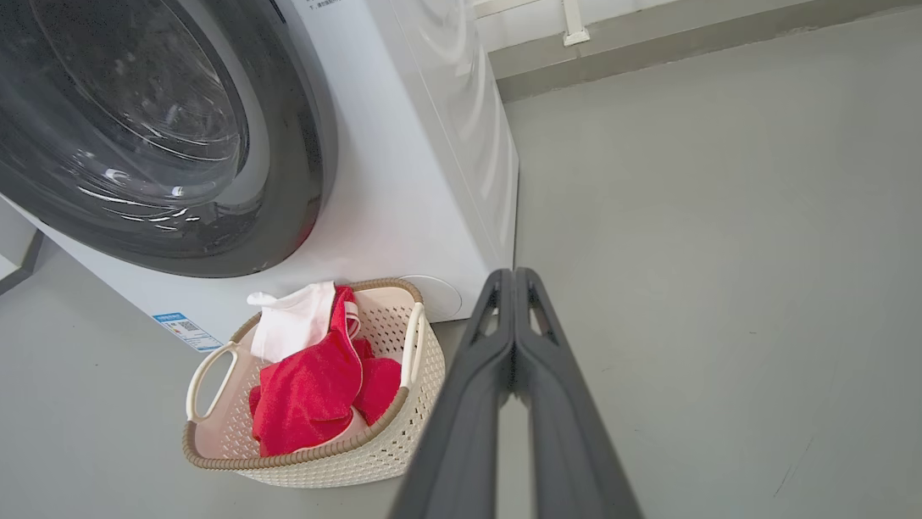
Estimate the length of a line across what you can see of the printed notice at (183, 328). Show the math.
Real size ≈ 10.4 cm
Edges: (163, 314), (213, 349)
Apparent size = √((213 - 163)² + (349 - 314)²) = 61 px
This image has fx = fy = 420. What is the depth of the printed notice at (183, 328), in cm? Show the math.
Depth = focal length · real size / apparent size = 420 · 10.4 / 61 = 71.6 cm
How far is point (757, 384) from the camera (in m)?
0.45
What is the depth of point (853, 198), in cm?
59.4
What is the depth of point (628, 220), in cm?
70.9
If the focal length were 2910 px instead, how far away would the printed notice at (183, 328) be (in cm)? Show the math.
Depth = focal length · real size / apparent size = 2910 · 10.4 / 61 = 496.1 cm
